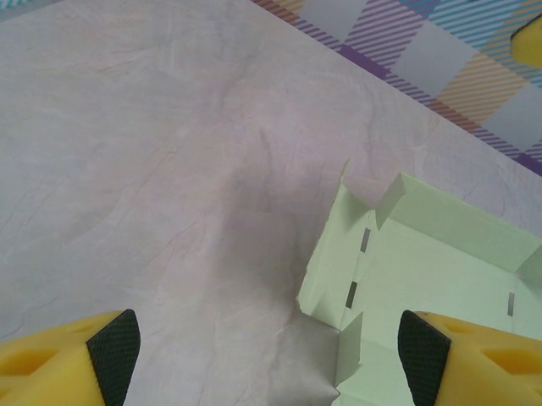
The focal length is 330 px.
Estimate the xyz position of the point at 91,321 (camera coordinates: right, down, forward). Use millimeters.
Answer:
(-44, 30, 83)

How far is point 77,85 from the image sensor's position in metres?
0.282

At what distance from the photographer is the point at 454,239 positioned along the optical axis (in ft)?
1.017

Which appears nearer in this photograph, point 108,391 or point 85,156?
point 108,391

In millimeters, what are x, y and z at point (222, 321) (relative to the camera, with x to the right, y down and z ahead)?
(-28, 76, 215)

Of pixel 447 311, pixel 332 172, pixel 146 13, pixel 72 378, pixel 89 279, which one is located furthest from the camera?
pixel 146 13

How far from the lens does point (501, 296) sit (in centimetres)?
31.1

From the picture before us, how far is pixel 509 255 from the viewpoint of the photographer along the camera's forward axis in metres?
0.309

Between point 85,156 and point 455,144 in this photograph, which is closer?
point 85,156

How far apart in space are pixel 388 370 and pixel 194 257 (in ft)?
0.523

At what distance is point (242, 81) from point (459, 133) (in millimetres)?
328

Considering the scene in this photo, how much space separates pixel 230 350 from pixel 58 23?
337 mm

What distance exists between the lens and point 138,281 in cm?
21.1

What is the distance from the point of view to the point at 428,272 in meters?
0.297

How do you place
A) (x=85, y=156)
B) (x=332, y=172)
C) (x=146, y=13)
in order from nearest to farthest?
(x=85, y=156) < (x=332, y=172) < (x=146, y=13)

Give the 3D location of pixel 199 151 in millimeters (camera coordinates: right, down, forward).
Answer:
(-58, -45, 288)

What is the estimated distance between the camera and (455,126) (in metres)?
0.486

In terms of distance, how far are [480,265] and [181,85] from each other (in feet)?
1.123

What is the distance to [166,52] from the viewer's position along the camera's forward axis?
0.349m

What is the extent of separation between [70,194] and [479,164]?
0.483 m

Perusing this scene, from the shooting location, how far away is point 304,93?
395 millimetres

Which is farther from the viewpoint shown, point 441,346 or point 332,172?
point 332,172

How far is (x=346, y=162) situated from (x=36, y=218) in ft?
0.887
